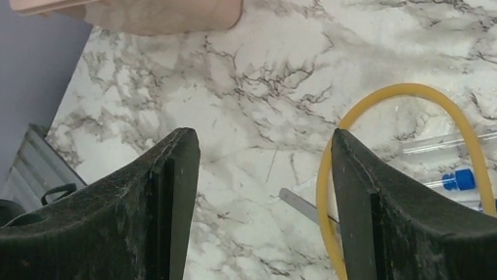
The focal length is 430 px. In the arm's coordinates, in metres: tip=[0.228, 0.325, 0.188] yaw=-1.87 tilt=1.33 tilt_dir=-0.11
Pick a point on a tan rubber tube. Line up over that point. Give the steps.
Tan rubber tube: pixel (408, 91)
Where the gripper would land: (426, 194)
Error right in the picture ≈ -0.002 m
Error up in the picture ≈ 0.070 m
Picture right, in the arm's axes = (cos(yaw), sin(yaw)) = (cos(-1.87), sin(-1.87)) = (-0.295, -0.956)
Picture up, in the arm's axes = (-sin(yaw), cos(yaw)) = (0.956, -0.295)
Move = error right × picture right + error up × picture up = -0.002 × (-0.295, -0.956) + 0.070 × (0.956, -0.295) = (0.068, -0.019) m
Target = tip + move = (0.228, 0.325) + (0.068, -0.019) = (0.296, 0.306) m
Distance to move = √(0.068² + (-0.019)²) = 0.071 m
Lined up before moving (within 0.02 m)? 0.071 ≥ 0.02, so no
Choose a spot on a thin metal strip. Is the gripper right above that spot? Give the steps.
Thin metal strip: pixel (296, 203)
Where the gripper would land: (426, 194)
Error right in the picture ≈ -0.102 m
Error up in the picture ≈ 0.002 m
Picture right, in the arm's axes = (cos(yaw), sin(yaw)) = (cos(-1.87), sin(-1.87)) = (-0.295, -0.956)
Picture up, in the arm's axes = (-sin(yaw), cos(yaw)) = (0.956, -0.295)
Move = error right × picture right + error up × picture up = -0.102 × (-0.295, -0.956) + 0.002 × (0.956, -0.295) = (0.032, 0.097) m
Target = tip + move = (0.228, 0.325) + (0.032, 0.097) = (0.260, 0.422) m
Distance to move = √(0.032² + 0.097²) = 0.102 m
Lined up (within 0.02 m)? 0.102 ≥ 0.02, so no
